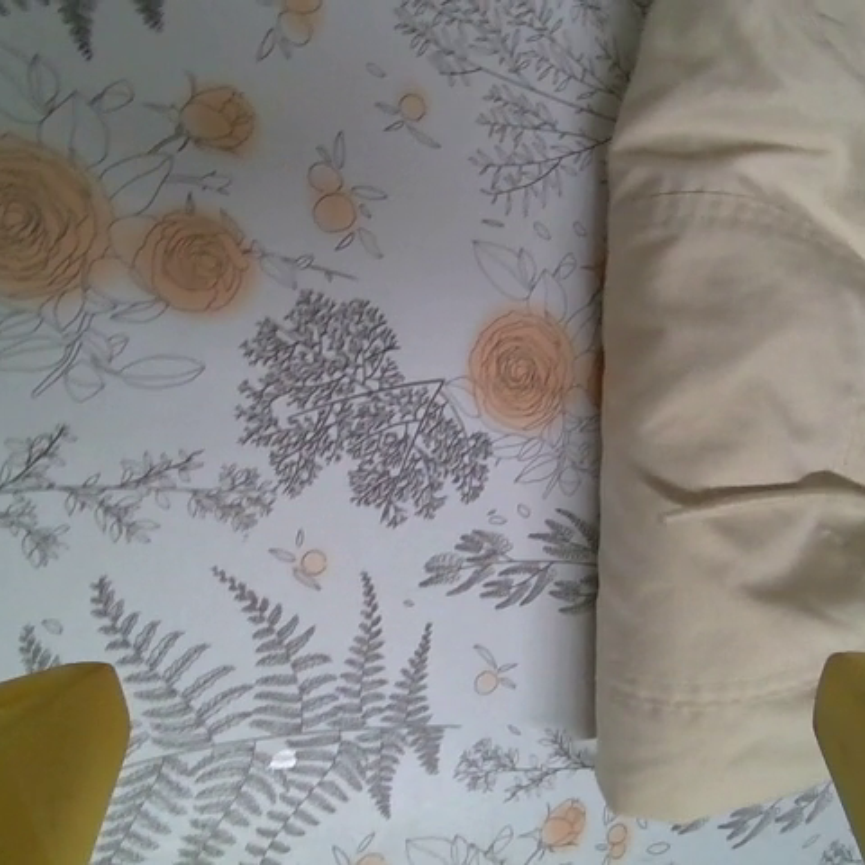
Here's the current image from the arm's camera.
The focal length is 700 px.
To bring the tool in line with the beige cloth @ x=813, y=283, nudge it right.
For the arm to point straight at the beige cloth, its up/down shift in the gripper's own frame is 1.9 centimeters up.
